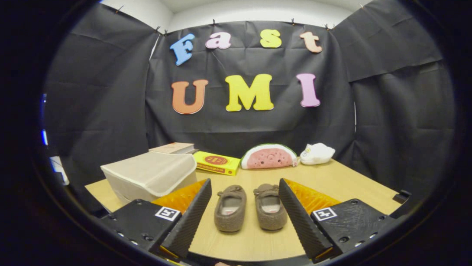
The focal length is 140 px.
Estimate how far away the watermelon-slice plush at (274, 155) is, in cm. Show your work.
Physical size ≈ 29.0 cm
Edge pixels: (242, 157), (296, 154)
Size in the image = √((296 - 242)² + (157 - 154)²) = 54 px
Depth = focal length · physical size / size in the image = 140 · 29.0 / 54 = 75.2 cm
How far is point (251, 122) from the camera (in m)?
1.042
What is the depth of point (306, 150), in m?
0.742
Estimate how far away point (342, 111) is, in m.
0.974
